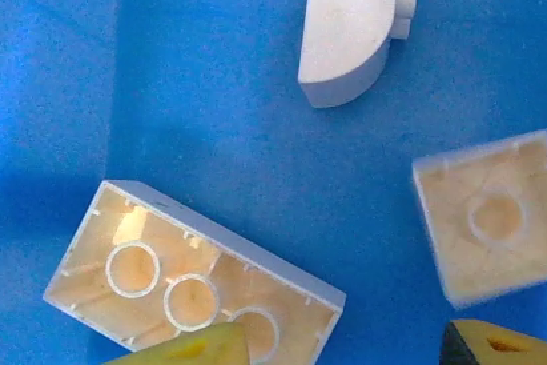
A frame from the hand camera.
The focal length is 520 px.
Q: If you stood beside the camera facing the same way as the lens, which side is the cream square brick located at (501, 219) on, left or right? Answer in JSON.
A: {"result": "right"}
Q: Going left to right through the image, is the cream long brick located at (194, 299) the first of the cream square brick located at (501, 219) and the cream long brick located at (194, 299) you would count? Answer in JSON.
A: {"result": "yes"}
